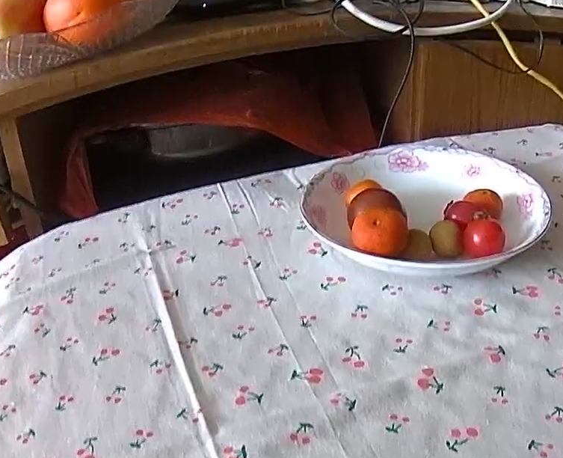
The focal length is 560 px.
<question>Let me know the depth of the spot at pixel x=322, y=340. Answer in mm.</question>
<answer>327 mm</answer>
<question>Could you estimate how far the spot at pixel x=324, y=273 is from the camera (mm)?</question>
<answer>388 mm</answer>
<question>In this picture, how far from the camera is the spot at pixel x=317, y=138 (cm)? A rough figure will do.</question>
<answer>62 cm</answer>
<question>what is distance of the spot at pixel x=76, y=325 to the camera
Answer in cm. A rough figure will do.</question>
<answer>37 cm</answer>
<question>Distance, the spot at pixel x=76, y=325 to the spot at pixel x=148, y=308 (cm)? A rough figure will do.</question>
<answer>5 cm</answer>
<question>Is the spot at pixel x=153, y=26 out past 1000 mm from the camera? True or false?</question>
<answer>False</answer>
